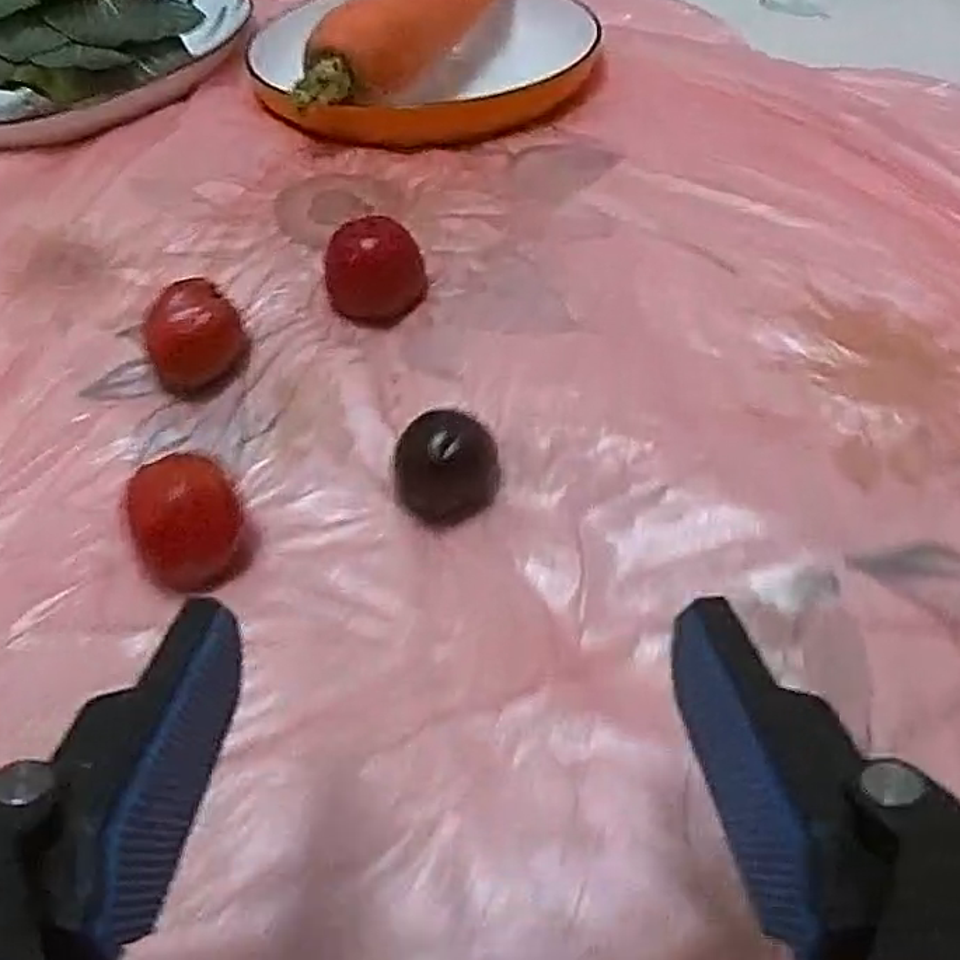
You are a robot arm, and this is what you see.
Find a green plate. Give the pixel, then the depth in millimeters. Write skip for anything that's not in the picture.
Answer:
skip
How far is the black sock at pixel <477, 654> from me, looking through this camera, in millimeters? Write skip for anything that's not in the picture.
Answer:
skip
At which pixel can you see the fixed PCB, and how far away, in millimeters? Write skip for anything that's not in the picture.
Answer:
skip
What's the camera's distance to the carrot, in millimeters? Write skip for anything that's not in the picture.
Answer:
359 millimetres
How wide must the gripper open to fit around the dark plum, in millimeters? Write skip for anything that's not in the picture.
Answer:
27 millimetres
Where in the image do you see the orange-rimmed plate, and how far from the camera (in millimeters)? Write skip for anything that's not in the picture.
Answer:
<552, 44>, 392 millimetres
